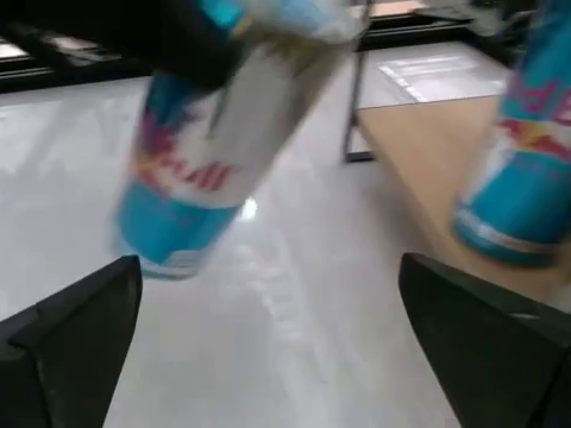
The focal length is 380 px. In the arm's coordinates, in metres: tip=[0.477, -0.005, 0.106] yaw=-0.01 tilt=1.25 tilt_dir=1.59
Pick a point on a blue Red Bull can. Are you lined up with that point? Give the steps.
Blue Red Bull can: at (543, 182)
Where the gripper would land if it went straight down: below the picture
Error right in the picture: about 0.110 m
Error up in the picture: about 0.050 m
Picture right, in the arm's axes = (cos(yaw), sin(yaw)) = (cos(-0.01), sin(-0.01)) = (1.000, -0.010)
Picture up, in the arm's axes = (-sin(yaw), cos(yaw)) = (0.010, 1.000)
Move = error right * picture right + error up * picture up = 0.110 * (1.000, -0.010) + 0.050 * (0.010, 1.000) = (0.111, 0.049) m
Target = tip + move = (0.477, -0.005) + (0.111, 0.049) = (0.588, 0.044) m
Length of the move = sqrt(0.111^2 + 0.049^2) = 0.121 m
Lined up (within 0.02 m)? 0.121 >= 0.02, so no
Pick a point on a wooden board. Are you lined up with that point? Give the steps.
Wooden board: at (427, 136)
Where the gripper would land if it went straight down: below the picture
Error right in the picture: about 0.118 m
Error up in the picture: about 0.164 m
Picture right, in the arm's axes = (cos(yaw), sin(yaw)) = (cos(-0.01), sin(-0.01)) = (1.000, -0.010)
Picture up, in the arm's axes = (-sin(yaw), cos(yaw)) = (0.010, 1.000)
Move = error right * picture right + error up * picture up = 0.118 * (1.000, -0.010) + 0.164 * (0.010, 1.000) = (0.120, 0.163) m
Target = tip + move = (0.477, -0.005) + (0.120, 0.163) = (0.597, 0.158) m
Length of the move = sqrt(0.120^2 + 0.163^2) = 0.202 m
Lined up (within 0.02 m)? 0.202 >= 0.02, so no
